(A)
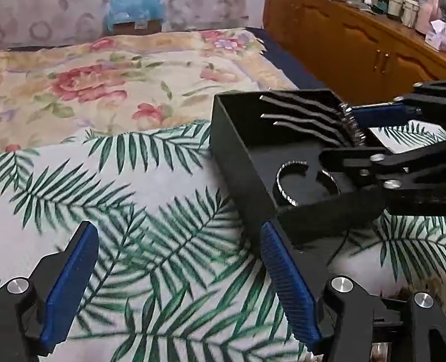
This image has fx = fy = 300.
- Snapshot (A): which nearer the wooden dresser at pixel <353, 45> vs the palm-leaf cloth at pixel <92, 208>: palm-leaf cloth
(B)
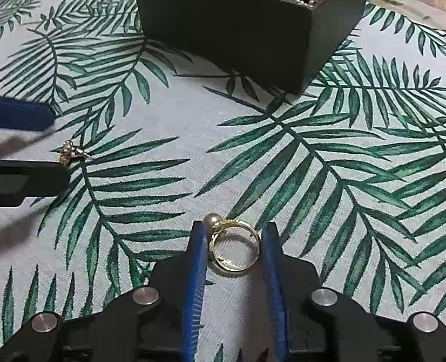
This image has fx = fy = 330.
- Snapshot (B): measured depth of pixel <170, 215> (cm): 14.3
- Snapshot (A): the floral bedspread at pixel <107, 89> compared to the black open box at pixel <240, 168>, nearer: black open box
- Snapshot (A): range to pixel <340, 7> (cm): 138.2
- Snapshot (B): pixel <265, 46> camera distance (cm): 16.7
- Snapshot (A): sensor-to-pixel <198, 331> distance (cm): 17.1
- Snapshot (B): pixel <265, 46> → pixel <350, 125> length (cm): 6.3
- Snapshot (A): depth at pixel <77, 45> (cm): 111.0
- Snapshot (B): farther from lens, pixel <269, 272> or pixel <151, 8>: pixel <151, 8>
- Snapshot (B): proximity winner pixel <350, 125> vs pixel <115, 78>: pixel <350, 125>
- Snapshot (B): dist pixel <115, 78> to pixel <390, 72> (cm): 18.2
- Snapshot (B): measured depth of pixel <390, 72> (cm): 19.4
